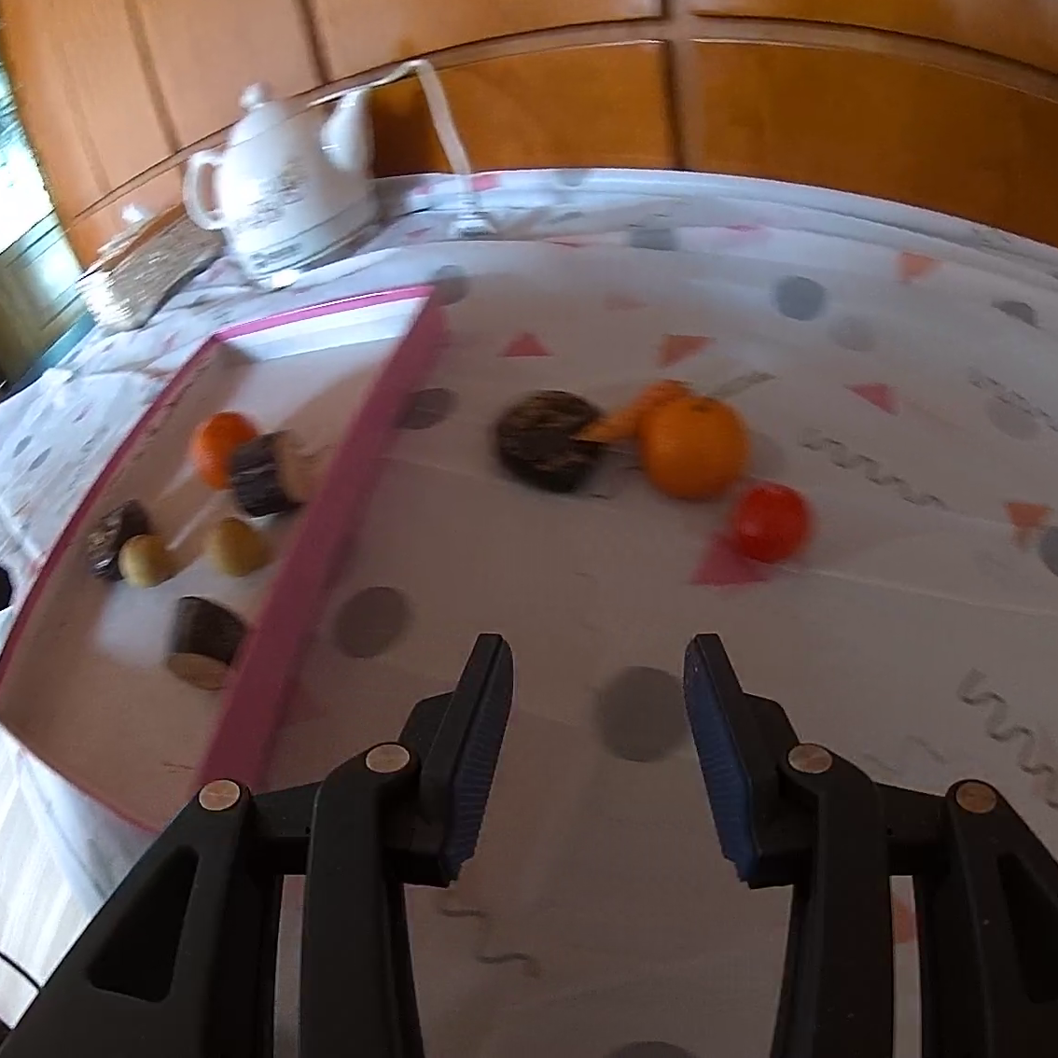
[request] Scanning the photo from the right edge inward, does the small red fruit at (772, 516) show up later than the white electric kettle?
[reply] no
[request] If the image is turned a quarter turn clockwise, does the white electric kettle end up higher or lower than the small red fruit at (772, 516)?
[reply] higher
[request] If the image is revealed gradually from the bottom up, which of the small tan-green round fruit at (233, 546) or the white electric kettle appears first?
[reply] the small tan-green round fruit
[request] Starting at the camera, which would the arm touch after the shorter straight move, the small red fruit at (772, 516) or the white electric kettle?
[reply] the small red fruit
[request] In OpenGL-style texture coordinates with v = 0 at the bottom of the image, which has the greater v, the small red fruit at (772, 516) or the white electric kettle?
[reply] the white electric kettle
